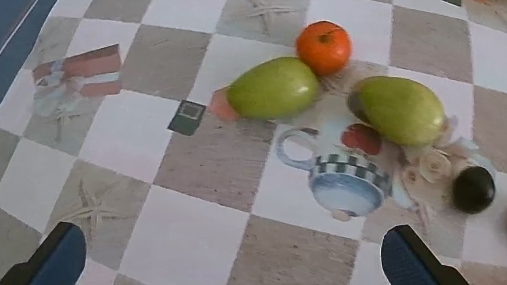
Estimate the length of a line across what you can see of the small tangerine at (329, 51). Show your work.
True span ~ 3.8 cm
Endpoints: (304, 27), (345, 67)
Apparent span = sqrt((345 - 304)**2 + (67 - 27)**2) = 57 px
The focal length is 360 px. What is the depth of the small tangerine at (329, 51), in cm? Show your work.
Distance = focal length * true span / apparent span = 360 * 3.8 / 57 = 24.0 cm
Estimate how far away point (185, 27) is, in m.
0.28
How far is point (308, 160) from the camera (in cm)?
21.8
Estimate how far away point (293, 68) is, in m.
0.21
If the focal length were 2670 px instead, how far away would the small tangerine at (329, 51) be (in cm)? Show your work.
Distance = focal length * true span / apparent span = 2670 * 3.8 / 57 = 178.0 cm
